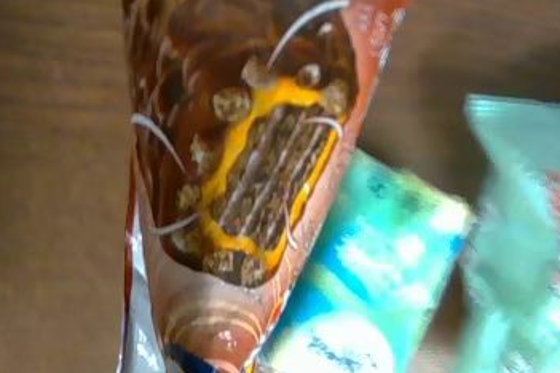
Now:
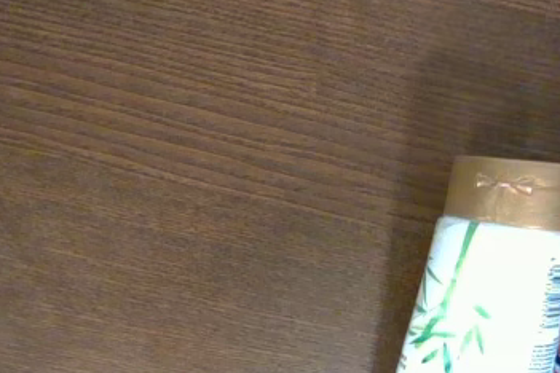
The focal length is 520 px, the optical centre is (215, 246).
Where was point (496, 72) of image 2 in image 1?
out of view
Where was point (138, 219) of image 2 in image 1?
out of view
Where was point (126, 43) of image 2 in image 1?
out of view
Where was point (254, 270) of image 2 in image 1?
out of view
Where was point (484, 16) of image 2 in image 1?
out of view
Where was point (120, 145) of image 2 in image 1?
out of view
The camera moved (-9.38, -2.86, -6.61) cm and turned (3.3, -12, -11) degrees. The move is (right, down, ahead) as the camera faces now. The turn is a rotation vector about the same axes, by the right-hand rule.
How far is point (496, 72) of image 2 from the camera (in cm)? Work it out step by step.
Same point in image 1: out of view, so can't triangulate
Depth ≈ 23.3 cm
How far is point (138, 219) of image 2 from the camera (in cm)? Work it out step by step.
Same point in image 1: out of view, so can't triangulate
Depth ≈ 25.0 cm
